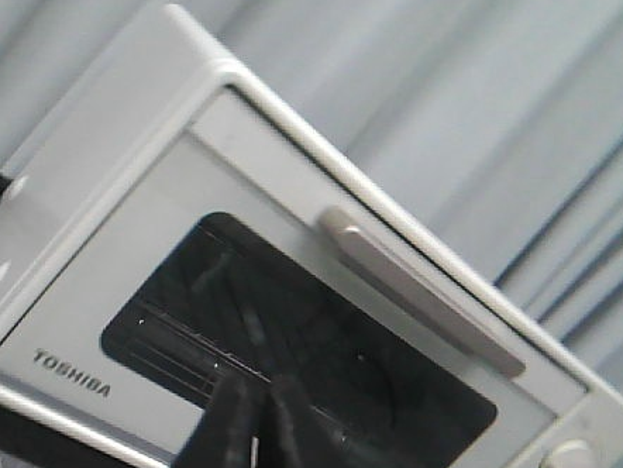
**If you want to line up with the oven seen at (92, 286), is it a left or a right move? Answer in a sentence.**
To bring the tool in line with the oven seen at (92, 286), nudge it left.

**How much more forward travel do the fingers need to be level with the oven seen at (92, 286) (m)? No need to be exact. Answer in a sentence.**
The remaining forward travel before the fingers are even with the oven seen at (92, 286) is 0.18 metres.

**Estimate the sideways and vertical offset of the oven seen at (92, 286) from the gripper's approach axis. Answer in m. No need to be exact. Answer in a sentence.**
The sideways and vertical offset from the gripper's axis to the oven seen at (92, 286) is 0.07 metres left and 0.06 metres down.

